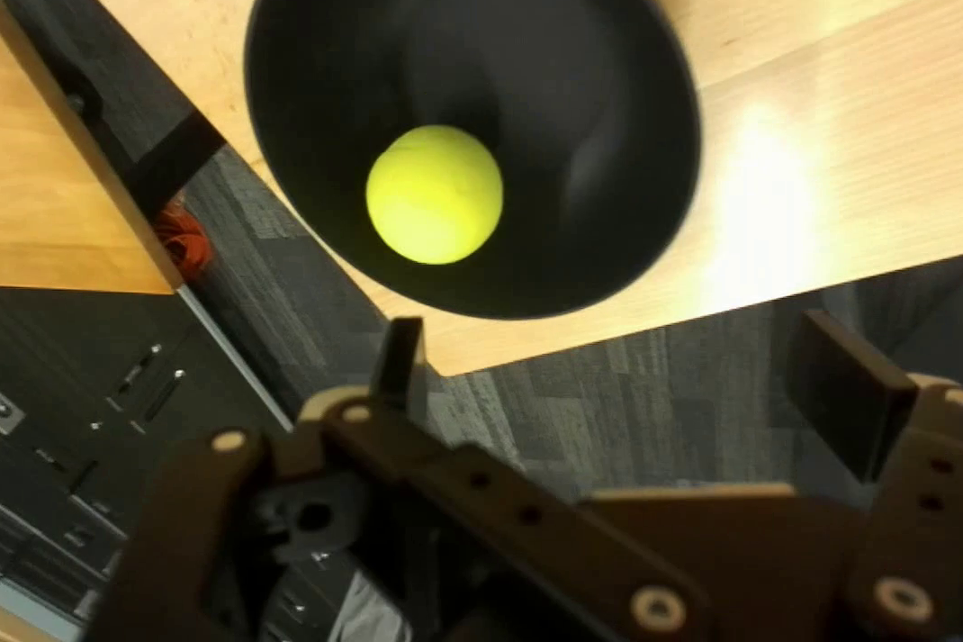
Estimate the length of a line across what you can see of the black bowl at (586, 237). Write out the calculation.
Physical size: about 17.0 cm
Edge pixels: (264, 156), (699, 156)
Apparent size = 699 - 264 = 435 px
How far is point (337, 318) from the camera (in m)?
1.571
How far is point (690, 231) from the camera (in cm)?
31.8
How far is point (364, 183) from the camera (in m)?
0.299
